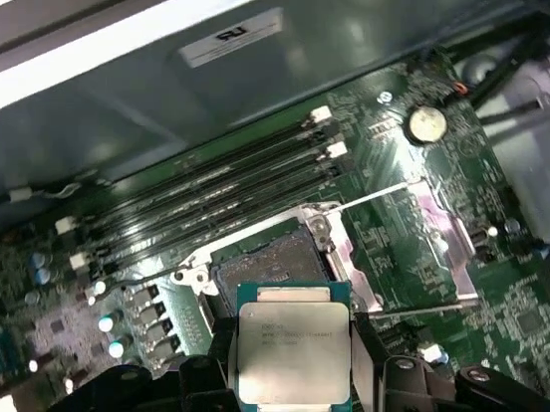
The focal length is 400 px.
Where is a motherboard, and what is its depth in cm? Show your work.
Position in the image: (369, 185)
Edges: (0, 236), (530, 235)
Span in pixels = √((530 − 0)² + (236 − 235)²) = 530 px
Real span ≈ 30.0 cm
Distance = focal length × real span / span in pixels = 400 × 30.0 / 530 = 22.6 cm
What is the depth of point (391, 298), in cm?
21.8
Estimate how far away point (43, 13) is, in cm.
7.5
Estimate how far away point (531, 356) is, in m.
0.215
